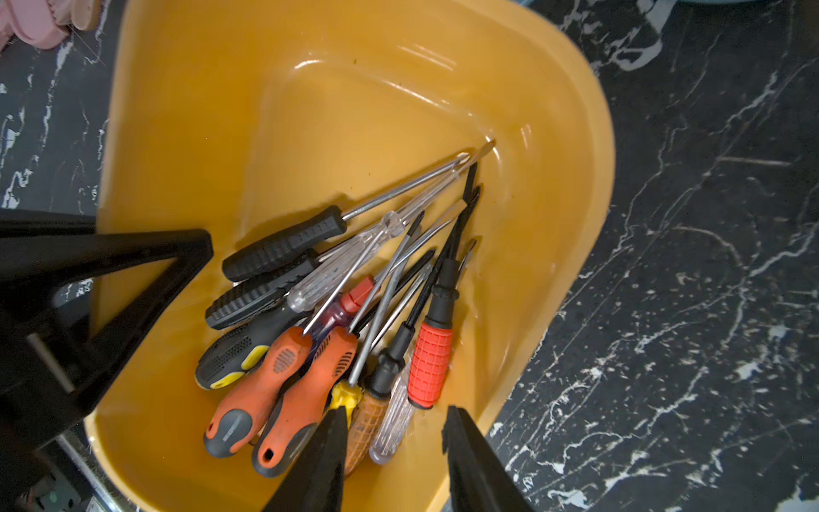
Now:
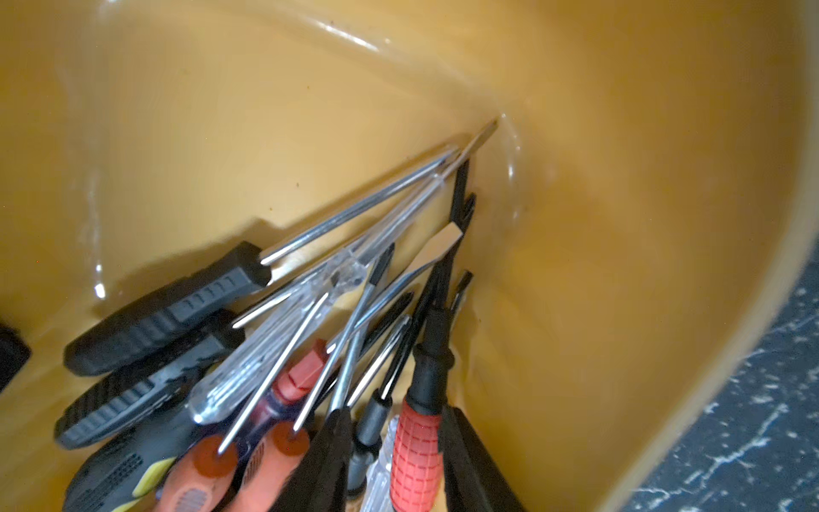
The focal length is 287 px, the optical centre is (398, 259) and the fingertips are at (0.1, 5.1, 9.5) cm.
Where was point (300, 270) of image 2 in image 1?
[361, 229]
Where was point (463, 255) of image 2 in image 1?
[470, 227]
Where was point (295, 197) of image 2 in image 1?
[366, 181]
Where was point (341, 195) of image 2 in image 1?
[393, 181]
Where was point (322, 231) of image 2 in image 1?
[379, 202]
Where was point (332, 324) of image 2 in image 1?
[378, 267]
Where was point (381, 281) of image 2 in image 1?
[414, 234]
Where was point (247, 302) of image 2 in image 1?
[326, 246]
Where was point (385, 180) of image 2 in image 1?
[422, 172]
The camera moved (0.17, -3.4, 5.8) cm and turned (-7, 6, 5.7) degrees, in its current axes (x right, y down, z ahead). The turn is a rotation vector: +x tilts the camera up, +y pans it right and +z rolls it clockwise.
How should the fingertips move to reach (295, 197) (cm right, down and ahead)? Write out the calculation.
Match in image 1: (366, 181)
Lens distortion: small, but non-square pixels can throw off triangulation
Depth by eye ≈ 9.4 cm
Right of the camera = (x - centre x) · depth / focal length = (295 - 398) · 9.4 / 287 = -3.4 cm
Down from the camera = (y - centre y) · depth / focal length = (197 - 259) · 9.4 / 287 = -2.0 cm
Offset = (right, down, depth) - fingertips = (-3.4, -2.0, 9.4) - (0.1, 5.1, 9.5) = (-3.5, -7.1, -0.1) cm
If I closed now, would that point be between the fingertips? no
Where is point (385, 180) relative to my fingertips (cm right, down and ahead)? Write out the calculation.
Match in image 1: (422, 172)
Lens distortion: small, but non-square pixels can throw off triangulation
Depth by eye ≈ 9.5 cm
Right of the camera ≈ -0.4 cm
Down from the camera ≈ -2.4 cm
Offset = (right, down, depth) - fingertips = (-0.4, -2.4, 9.5) - (0.1, 5.1, 9.5) = (-0.5, -7.5, 0.0) cm
If I closed now, would that point be between the fingertips? no
